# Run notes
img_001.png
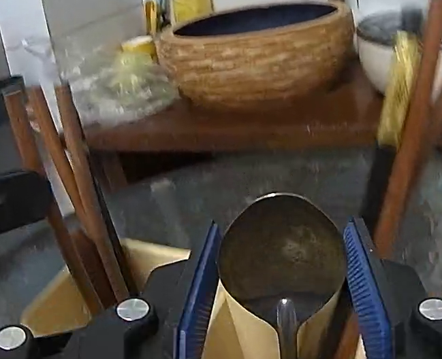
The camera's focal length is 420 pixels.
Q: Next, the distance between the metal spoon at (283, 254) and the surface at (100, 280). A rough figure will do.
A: approx 4 in
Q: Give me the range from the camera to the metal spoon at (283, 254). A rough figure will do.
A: Looks like 5 in.
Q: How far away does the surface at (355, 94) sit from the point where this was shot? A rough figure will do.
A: It's about 28 in away.
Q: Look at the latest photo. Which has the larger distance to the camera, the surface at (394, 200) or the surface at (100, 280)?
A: The surface at (100, 280), by depth.
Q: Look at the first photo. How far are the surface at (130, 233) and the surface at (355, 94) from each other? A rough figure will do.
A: roughly 19 in
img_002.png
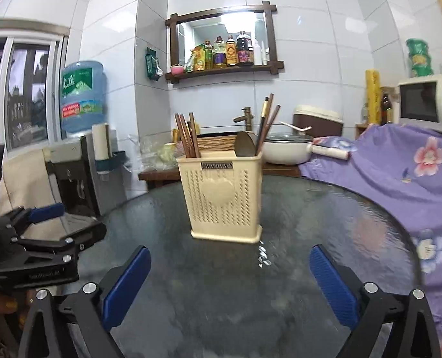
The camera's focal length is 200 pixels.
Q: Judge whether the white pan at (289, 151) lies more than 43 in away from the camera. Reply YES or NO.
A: NO
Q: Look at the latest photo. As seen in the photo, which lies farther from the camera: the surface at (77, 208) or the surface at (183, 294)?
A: The surface at (77, 208) lies farther out.
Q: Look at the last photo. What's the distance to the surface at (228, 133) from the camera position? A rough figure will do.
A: I'd say 47 in.
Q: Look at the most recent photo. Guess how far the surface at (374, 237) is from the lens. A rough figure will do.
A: Looks like 12 in.
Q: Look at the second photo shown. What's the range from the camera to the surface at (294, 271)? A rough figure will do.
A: About 10 in from the camera.
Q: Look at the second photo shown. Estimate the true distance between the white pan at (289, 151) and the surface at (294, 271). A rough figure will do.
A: I get 25 in.
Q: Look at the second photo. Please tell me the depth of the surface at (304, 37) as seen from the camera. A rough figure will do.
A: The surface at (304, 37) sits about 39 in away.
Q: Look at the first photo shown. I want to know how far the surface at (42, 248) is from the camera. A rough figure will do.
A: Estimated at 19 in.
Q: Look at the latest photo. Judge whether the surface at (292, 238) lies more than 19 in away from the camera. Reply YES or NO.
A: NO
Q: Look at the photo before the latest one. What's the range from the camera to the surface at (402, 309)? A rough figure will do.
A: Roughly 3 in from the viewpoint.
